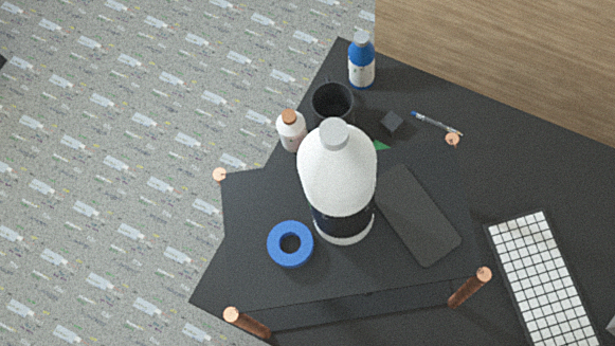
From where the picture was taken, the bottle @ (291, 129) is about 116.9 cm away.
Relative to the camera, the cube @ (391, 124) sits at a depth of 122.4 cm.
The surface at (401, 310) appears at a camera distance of 112.4 cm.
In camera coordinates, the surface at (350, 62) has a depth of 120.7 cm.
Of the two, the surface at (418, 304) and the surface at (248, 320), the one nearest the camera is the surface at (248, 320).
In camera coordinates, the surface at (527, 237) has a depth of 113.8 cm.
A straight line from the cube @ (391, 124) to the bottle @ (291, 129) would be 21.2 cm long.
